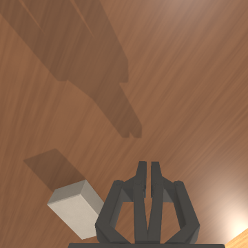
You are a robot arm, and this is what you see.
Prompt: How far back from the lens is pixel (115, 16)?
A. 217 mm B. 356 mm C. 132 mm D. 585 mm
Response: C

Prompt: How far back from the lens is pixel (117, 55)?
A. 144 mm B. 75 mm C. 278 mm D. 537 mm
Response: A

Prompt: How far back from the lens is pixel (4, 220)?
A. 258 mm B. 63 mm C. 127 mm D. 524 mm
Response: A

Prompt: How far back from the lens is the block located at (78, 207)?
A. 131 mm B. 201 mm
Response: B

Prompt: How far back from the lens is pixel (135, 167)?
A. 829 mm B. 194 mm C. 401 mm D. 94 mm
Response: B

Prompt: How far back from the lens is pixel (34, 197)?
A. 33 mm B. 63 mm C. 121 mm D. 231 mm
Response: D

